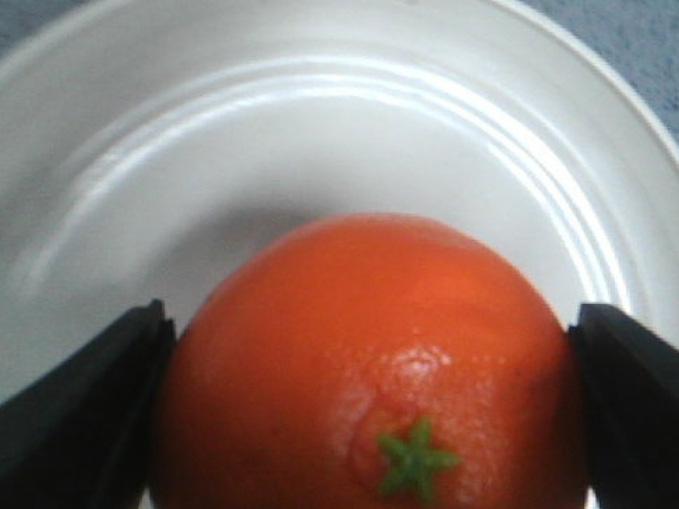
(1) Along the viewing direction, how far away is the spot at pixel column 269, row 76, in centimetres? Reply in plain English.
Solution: Close to 16.9cm.
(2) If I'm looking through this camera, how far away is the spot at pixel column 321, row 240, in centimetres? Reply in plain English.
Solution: Somewhere near 10.5cm.
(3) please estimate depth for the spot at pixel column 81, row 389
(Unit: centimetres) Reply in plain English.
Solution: It's about 8.6cm away.
